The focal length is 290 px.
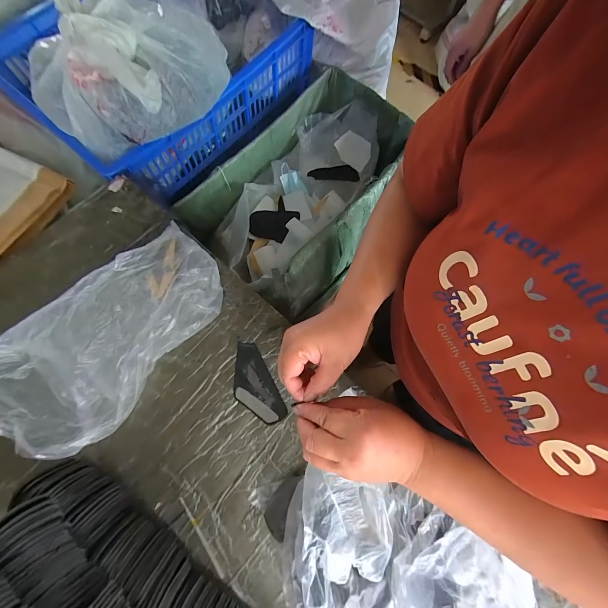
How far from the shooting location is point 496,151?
0.203 meters

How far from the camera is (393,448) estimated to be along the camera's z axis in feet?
0.860

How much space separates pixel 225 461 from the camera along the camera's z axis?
46.7cm

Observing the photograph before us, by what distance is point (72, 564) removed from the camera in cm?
31.1

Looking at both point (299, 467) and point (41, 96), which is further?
point (41, 96)

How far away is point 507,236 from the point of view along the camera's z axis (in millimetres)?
205

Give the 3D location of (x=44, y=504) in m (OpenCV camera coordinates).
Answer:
(-0.292, 0.226, 0.325)

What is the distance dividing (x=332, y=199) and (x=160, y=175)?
42.5cm

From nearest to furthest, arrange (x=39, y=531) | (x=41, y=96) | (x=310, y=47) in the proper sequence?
1. (x=39, y=531)
2. (x=41, y=96)
3. (x=310, y=47)

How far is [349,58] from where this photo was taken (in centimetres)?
81.7

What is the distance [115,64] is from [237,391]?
1.809 feet

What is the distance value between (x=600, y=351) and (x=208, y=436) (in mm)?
487

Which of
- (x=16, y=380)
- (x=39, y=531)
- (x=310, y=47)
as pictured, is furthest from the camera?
(x=310, y=47)

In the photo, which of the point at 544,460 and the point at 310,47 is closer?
the point at 544,460

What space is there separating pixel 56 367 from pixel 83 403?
0.213 feet

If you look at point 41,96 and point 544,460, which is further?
point 41,96

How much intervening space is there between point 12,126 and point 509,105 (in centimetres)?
90.3

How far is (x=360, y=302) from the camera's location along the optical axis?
0.317 metres

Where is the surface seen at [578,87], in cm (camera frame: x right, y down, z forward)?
(15.7, -12.4, 16.6)

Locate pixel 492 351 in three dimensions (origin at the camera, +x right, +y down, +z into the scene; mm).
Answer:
(145, 37, 223)

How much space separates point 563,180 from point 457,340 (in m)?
0.130

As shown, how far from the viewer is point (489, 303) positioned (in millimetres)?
221

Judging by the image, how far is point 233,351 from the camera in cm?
50.8
